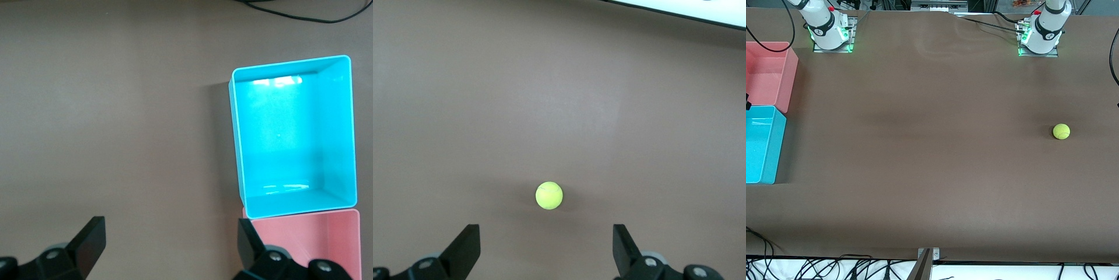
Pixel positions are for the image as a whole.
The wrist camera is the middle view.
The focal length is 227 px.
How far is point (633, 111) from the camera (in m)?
0.562
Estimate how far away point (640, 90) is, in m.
0.557
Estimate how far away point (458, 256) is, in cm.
12.0
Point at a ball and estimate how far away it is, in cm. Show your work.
Position in the image: (549, 195)
Endpoints: (535, 195), (563, 195)
Size in pixels = 563 - 535 = 28 px
Actual size ≈ 6.8 cm
Distance from the camera = focal length * actual size / size in pixels = 227 * 6.8 / 28 = 55.1 cm
